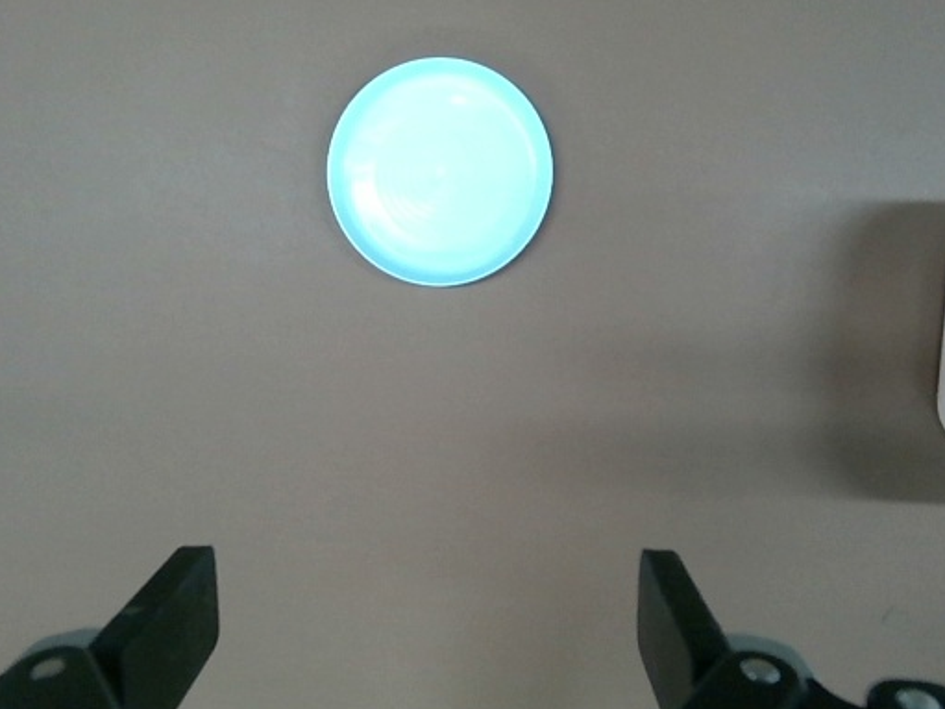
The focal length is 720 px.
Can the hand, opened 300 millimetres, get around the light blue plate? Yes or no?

yes

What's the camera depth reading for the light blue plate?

594 millimetres

